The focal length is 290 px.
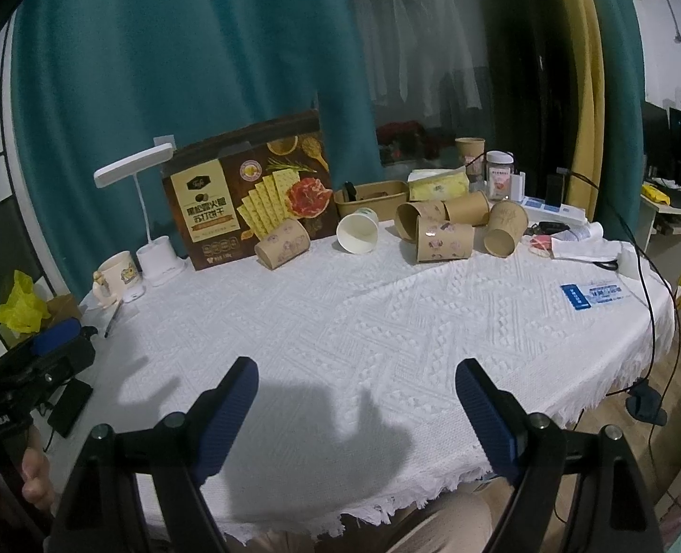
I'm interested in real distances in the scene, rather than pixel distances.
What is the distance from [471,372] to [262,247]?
45.5 centimetres

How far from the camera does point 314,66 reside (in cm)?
50.9

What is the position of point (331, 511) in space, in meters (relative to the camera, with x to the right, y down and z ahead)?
(-0.010, 0.197, 0.185)

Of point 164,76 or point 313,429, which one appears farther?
point 164,76

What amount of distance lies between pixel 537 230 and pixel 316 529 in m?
0.571

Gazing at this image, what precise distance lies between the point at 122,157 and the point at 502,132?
1.424 metres

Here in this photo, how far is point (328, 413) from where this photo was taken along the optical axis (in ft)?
0.858

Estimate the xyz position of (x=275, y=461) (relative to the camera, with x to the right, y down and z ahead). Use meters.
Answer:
(-0.062, 0.168, 0.222)

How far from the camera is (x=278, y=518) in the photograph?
0.179 metres

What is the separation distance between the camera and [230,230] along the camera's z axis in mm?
566

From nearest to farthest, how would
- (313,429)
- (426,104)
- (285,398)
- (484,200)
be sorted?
(313,429) → (285,398) → (484,200) → (426,104)

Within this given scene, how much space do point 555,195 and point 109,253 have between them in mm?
1125

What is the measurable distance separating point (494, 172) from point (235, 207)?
581 millimetres

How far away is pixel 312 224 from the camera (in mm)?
593

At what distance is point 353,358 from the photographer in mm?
319

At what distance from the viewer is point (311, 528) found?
0.608 ft

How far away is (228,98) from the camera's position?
0.532 m

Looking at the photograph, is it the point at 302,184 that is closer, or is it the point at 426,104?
the point at 302,184

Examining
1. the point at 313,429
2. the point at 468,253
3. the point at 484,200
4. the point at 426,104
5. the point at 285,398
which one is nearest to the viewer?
the point at 313,429

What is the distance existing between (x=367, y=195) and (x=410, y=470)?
1.986 ft

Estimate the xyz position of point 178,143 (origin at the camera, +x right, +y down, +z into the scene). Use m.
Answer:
(-0.379, -0.311, 0.551)

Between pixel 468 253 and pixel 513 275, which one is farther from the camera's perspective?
pixel 468 253

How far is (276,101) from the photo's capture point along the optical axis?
58.1 centimetres
